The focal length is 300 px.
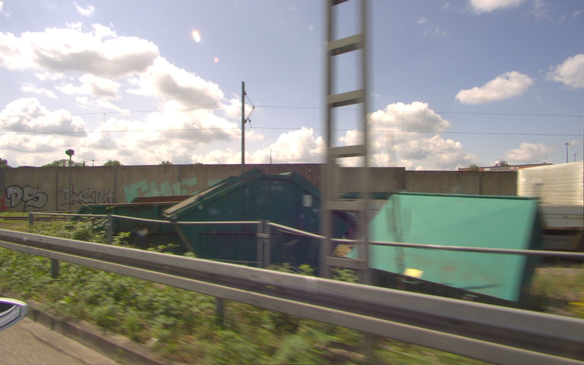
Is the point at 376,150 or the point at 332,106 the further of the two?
the point at 332,106

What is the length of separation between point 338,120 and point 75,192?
102 ft

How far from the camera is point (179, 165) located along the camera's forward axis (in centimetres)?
2443

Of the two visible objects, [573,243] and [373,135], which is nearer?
[373,135]

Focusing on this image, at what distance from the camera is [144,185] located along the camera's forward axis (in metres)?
25.1

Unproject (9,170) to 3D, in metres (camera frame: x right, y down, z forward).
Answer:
(-26.51, -1.58, 28.00)

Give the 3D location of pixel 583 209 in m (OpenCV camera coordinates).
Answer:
(7.20, 0.50, 7.37)

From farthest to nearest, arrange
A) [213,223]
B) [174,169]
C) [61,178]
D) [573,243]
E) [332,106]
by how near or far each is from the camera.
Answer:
[61,178], [174,169], [573,243], [213,223], [332,106]

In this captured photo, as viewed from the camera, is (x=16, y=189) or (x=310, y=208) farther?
(x=16, y=189)

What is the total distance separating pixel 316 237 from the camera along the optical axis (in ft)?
18.4

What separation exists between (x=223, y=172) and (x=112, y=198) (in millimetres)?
10200

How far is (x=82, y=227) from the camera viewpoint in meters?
6.37

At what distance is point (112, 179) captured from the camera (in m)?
25.7

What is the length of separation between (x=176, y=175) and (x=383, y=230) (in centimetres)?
2314

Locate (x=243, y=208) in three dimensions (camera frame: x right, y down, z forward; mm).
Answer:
(-827, 324, 5042)

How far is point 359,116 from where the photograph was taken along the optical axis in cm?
213

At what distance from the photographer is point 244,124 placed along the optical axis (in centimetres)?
1624

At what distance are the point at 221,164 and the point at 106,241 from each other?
59.1ft

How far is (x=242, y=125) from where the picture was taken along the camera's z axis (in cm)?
1610

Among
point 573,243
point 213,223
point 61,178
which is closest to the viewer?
point 213,223

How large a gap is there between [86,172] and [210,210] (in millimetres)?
27216

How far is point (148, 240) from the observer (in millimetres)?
6690

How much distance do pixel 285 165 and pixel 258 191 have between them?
18.3 meters
